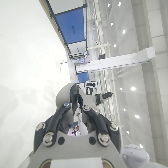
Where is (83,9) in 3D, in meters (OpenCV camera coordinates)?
(-0.030, -1.641, 1.665)

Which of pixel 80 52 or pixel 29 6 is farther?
pixel 80 52

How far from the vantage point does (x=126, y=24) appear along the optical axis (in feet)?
11.933

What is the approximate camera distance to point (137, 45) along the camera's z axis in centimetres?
337.5

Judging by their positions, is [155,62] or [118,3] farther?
[118,3]

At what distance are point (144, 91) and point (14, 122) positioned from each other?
13.702 ft

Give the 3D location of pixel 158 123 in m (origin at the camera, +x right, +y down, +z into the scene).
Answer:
(2.780, 1.474, 3.025)

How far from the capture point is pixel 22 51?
0.182 meters

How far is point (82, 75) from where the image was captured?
378.3 centimetres

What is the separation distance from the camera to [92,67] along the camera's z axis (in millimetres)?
3447

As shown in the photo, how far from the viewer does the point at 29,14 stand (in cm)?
23.4

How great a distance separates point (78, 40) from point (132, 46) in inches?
99.62

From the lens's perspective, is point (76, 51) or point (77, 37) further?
point (76, 51)

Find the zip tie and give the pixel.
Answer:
(63, 62)

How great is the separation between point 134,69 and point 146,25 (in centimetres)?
164.2

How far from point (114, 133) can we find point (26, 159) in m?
0.225

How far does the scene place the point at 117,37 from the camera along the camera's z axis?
4.135 m

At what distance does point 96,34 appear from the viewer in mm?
4512
